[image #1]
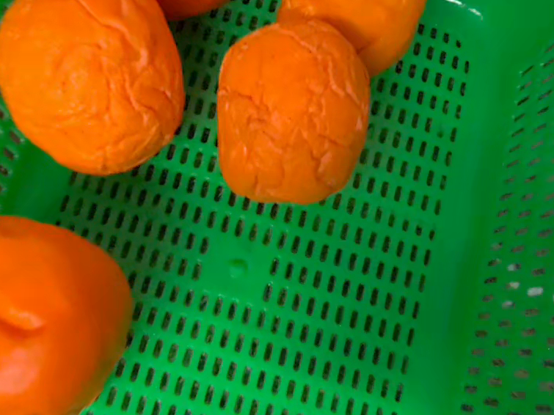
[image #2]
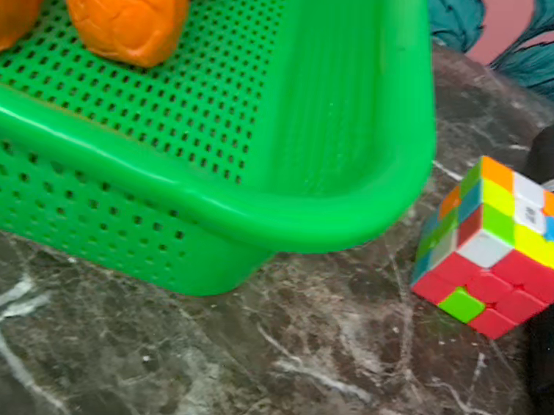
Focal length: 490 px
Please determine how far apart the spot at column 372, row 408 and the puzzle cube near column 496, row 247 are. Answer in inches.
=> 4
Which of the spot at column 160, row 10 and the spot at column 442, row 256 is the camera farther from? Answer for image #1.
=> spot at column 442, row 256
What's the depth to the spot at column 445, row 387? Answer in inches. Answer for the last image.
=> 10
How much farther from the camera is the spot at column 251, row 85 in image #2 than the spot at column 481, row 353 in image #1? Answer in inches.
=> 4
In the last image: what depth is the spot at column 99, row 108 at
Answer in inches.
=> 10
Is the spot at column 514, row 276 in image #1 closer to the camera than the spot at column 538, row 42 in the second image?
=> yes
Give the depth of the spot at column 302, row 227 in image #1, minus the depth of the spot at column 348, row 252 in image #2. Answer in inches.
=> -2
